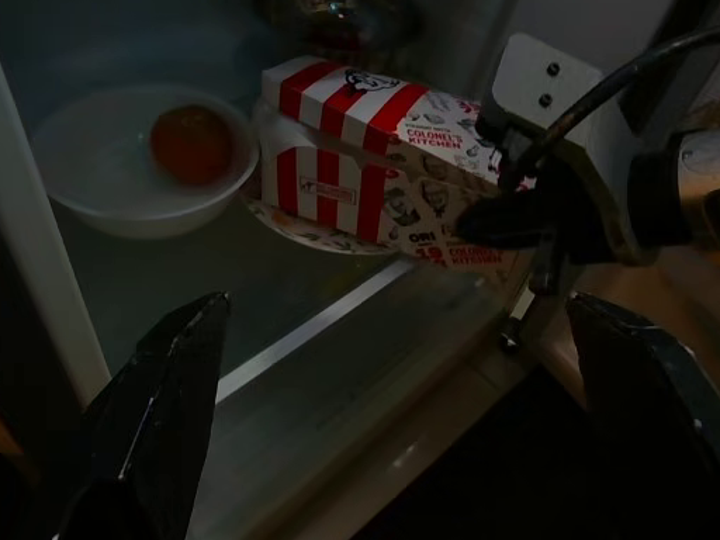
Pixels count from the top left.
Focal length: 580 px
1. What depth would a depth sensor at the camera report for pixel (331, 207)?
44.4 centimetres
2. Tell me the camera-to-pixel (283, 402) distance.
54.1 centimetres
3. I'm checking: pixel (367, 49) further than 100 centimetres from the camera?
no
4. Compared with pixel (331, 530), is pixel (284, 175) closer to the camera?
yes
